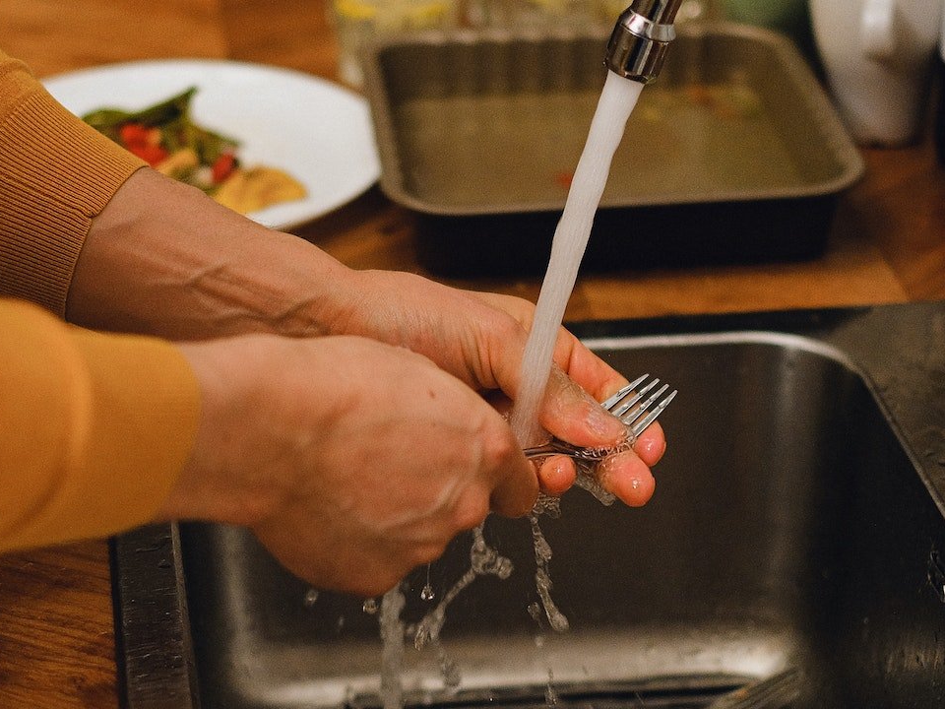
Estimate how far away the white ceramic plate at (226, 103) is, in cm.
151.1
